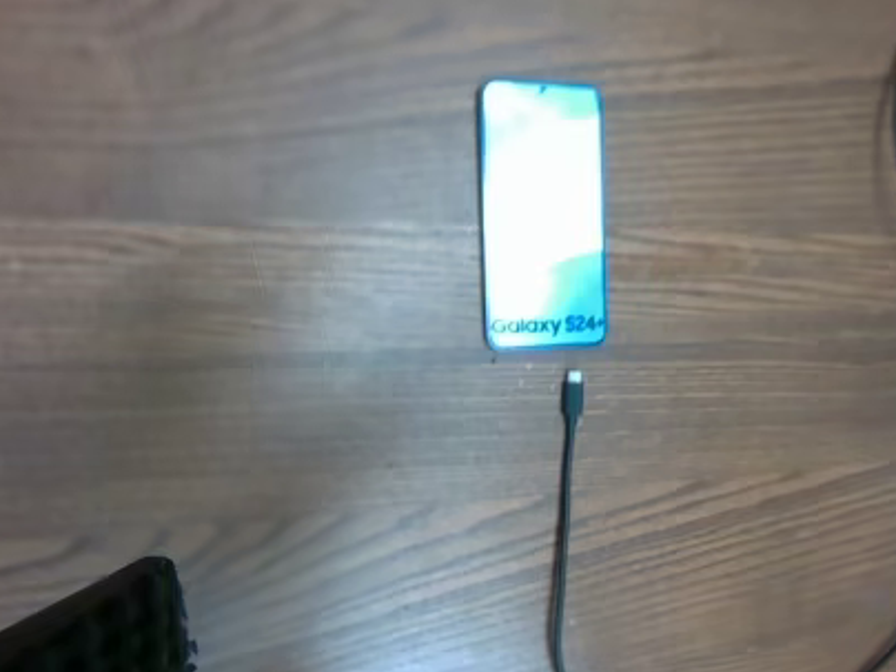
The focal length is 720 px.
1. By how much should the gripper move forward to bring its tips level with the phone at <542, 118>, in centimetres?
Around 36.9 centimetres.
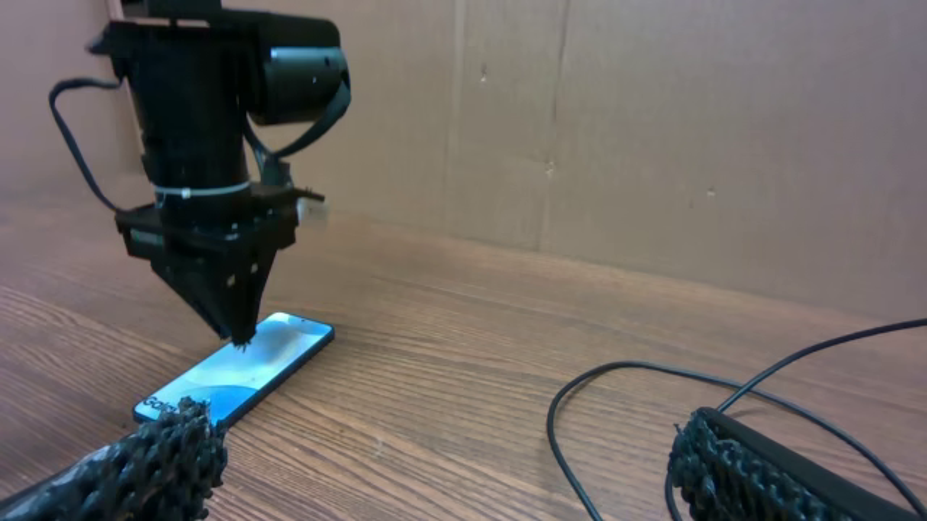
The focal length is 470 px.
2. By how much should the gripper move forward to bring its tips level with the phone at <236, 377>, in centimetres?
Around 23.3 centimetres.
